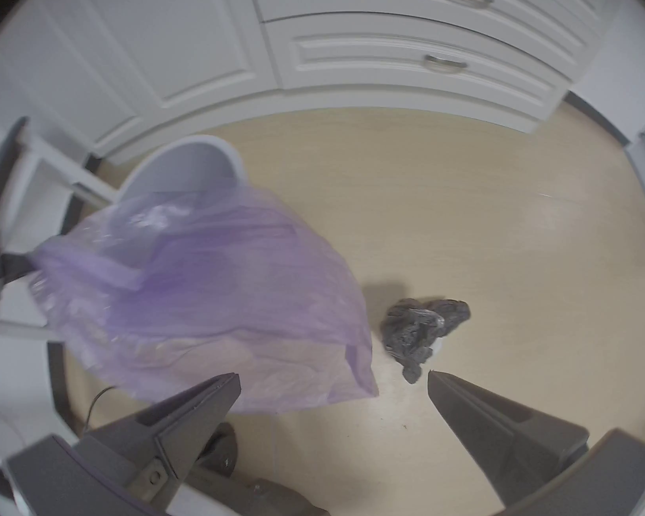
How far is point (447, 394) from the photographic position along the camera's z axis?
65mm

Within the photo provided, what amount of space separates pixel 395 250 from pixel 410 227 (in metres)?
0.06

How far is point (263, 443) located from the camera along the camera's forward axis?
29.9cm

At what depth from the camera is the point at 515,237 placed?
0.35m

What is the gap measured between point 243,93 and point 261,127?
0.11 metres

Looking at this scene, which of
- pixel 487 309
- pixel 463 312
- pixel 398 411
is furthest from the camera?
pixel 487 309

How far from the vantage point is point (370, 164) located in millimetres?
443

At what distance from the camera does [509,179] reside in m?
0.40

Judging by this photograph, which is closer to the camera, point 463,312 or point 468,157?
point 463,312

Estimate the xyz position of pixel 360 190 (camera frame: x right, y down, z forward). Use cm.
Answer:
(8.1, -14.5, 42.4)

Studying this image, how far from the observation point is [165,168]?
0.21 meters

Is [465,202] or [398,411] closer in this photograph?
[398,411]

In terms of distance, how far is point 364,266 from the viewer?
37.6 cm

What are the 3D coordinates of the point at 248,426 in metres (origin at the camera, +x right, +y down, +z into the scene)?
(-0.151, 0.328, 0.312)

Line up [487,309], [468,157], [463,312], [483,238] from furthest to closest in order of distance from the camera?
[468,157] → [483,238] → [487,309] → [463,312]

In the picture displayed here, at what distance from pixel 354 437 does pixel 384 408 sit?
0.264 ft

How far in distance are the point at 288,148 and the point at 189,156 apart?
321mm

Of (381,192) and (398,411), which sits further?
(381,192)

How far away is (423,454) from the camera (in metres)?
0.26

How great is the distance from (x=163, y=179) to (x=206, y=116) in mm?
456

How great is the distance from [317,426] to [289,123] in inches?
28.16

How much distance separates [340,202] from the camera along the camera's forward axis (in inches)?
16.58

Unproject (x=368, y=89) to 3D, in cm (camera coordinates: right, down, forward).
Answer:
(11.6, -44.3, 44.3)
